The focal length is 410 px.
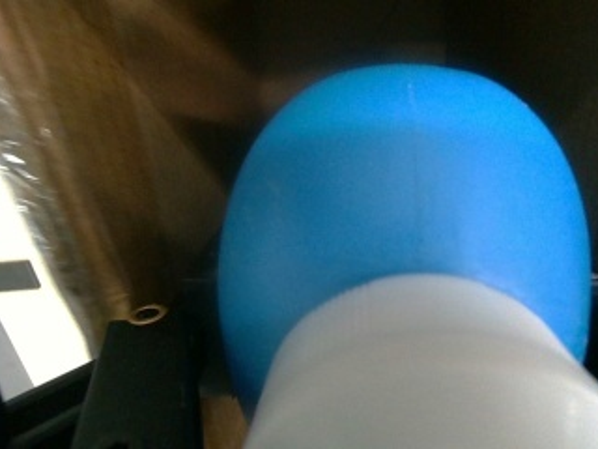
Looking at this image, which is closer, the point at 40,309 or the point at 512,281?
the point at 512,281

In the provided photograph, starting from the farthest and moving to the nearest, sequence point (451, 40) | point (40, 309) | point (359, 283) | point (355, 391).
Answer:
point (40, 309)
point (451, 40)
point (359, 283)
point (355, 391)

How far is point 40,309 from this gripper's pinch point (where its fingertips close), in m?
0.267

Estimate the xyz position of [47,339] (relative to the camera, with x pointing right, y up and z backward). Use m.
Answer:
(-0.175, -0.080, -0.298)

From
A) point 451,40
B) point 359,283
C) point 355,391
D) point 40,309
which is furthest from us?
point 40,309

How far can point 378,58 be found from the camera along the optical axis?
0.197 metres

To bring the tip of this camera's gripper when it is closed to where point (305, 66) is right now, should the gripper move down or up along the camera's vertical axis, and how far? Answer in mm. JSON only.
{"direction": "up", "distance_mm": 86}

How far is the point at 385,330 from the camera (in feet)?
0.194

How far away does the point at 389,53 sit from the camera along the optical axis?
7.71 inches

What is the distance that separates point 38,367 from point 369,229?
32.8cm

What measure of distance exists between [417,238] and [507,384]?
0.029 m

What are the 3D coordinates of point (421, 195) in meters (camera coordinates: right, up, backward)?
(0.022, 0.005, -0.071)

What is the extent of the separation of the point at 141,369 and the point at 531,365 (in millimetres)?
62

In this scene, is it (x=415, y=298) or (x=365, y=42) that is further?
(x=365, y=42)

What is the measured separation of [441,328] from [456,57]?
17.3 cm

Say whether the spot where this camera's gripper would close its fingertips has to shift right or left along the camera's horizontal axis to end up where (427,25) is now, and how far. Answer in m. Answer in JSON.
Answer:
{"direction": "right", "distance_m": 0.042}

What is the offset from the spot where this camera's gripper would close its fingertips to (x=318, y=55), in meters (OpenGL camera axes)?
(-0.010, 0.091, -0.087)

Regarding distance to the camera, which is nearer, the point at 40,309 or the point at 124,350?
the point at 124,350

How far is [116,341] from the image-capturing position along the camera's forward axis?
3.09 inches

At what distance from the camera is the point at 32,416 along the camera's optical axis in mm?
80

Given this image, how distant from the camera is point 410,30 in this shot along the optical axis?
0.191m

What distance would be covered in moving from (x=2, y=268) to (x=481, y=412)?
0.315 m

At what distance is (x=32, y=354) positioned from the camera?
0.306m

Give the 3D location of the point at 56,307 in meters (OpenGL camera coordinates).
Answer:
(-0.161, -0.056, -0.286)

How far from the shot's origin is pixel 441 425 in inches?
1.82

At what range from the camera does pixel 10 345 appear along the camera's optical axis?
31.1 centimetres

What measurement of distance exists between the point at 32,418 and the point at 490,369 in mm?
81
